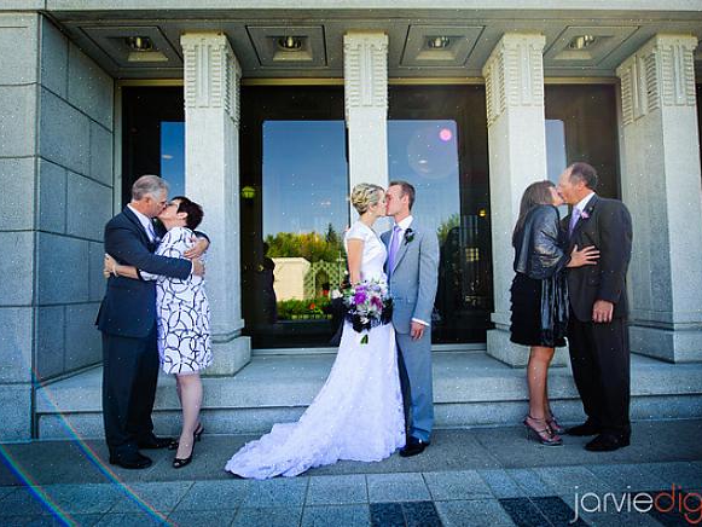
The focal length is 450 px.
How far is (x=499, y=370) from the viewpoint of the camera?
4.77m

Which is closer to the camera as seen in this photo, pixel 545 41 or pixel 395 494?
pixel 395 494

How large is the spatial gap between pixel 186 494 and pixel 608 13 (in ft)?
20.0

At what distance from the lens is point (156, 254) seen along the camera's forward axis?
3.54 meters

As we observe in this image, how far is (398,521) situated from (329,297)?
3891 mm

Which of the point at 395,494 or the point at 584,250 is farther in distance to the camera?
the point at 584,250

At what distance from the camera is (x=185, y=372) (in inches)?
141

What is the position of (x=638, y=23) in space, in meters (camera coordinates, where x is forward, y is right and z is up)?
(4.92, 3.23, 2.69)

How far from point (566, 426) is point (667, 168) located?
318 cm

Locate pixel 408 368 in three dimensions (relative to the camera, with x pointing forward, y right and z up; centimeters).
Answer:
(377, 49, -89)

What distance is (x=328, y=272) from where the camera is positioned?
641 centimetres

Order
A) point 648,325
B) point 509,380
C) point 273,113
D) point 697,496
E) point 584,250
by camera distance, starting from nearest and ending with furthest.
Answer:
1. point 697,496
2. point 584,250
3. point 509,380
4. point 648,325
5. point 273,113

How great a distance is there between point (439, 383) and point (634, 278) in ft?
10.9

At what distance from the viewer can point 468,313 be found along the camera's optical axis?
6.28m

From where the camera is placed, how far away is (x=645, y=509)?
2753 mm

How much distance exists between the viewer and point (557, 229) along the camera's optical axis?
3658mm

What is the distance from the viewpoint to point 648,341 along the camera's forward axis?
5.32 metres

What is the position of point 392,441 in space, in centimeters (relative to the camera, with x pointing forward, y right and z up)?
(368, 34, -148)

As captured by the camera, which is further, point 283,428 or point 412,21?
point 412,21

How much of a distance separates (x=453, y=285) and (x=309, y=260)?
2.09 metres

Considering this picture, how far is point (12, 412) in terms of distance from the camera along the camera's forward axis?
170 inches

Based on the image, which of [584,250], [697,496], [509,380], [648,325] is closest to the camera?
[697,496]

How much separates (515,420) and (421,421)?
1.25 metres
